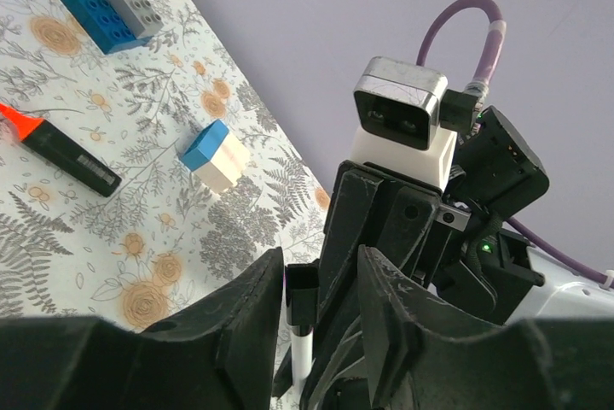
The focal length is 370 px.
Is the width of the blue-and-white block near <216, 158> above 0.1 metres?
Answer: no
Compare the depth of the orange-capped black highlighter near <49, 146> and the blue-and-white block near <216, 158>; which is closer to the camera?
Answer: the orange-capped black highlighter
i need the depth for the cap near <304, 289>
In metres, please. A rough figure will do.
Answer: 0.13 metres
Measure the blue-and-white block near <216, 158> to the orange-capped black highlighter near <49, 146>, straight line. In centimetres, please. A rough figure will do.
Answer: 16 centimetres
